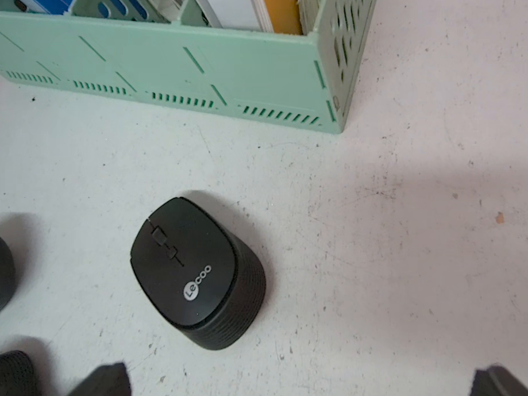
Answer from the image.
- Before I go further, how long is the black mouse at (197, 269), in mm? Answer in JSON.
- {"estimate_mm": 91}
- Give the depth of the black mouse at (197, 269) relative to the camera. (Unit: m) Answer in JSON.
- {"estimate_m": 0.221}
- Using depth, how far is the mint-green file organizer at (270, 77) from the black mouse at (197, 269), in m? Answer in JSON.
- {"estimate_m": 0.111}
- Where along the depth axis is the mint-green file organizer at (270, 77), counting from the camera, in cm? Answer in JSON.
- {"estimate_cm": 22.5}
